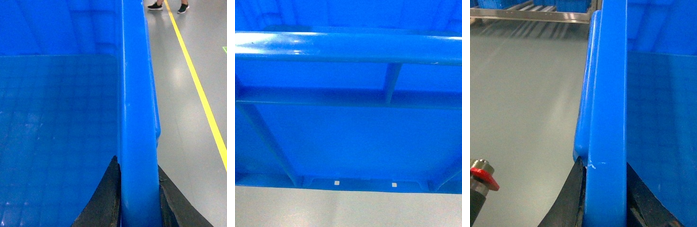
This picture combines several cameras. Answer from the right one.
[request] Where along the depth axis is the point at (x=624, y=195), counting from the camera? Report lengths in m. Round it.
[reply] ~0.07 m
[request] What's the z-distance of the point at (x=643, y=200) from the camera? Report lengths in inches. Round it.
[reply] ~3 in
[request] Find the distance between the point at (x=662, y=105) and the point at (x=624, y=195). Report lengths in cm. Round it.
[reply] ~22 cm
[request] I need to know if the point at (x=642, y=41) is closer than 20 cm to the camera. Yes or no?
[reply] No
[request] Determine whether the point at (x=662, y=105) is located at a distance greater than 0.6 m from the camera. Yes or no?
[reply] No
